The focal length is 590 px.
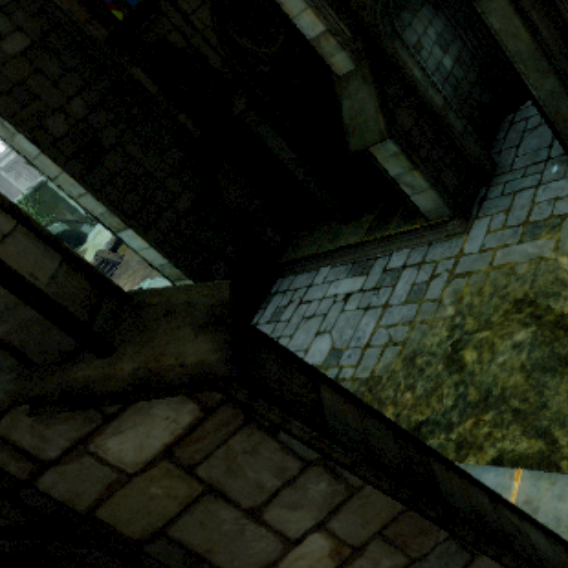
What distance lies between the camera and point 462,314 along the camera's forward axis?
913 centimetres

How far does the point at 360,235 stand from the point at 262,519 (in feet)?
31.8

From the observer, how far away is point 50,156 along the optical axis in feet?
41.0

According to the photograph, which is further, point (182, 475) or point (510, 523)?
point (510, 523)

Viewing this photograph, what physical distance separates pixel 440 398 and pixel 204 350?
605 cm

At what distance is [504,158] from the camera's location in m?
11.2

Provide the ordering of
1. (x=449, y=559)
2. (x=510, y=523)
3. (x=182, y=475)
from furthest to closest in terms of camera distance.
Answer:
1. (x=510, y=523)
2. (x=449, y=559)
3. (x=182, y=475)

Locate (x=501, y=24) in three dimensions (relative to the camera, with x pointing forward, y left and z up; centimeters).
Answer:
(788, -323, 384)

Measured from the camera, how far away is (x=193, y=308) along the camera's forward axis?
3428 mm

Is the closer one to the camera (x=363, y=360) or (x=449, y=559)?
(x=449, y=559)

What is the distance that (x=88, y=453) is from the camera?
10.8ft

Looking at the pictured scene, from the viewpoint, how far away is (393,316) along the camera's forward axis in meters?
10.5

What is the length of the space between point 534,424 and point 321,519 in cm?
413

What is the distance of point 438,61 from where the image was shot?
11080 mm

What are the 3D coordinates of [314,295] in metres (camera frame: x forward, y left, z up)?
(13.26, -0.77, -0.21)

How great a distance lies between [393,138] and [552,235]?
3187 millimetres

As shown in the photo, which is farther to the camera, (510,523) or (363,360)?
(363,360)

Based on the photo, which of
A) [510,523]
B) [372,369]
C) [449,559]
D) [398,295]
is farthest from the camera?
[398,295]

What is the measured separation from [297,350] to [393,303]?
2392 mm

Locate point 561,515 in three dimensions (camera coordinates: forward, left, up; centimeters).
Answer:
(571, -273, -223)

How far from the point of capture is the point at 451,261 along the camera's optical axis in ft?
33.7

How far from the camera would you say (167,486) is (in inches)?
136

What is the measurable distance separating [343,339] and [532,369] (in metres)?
4.40
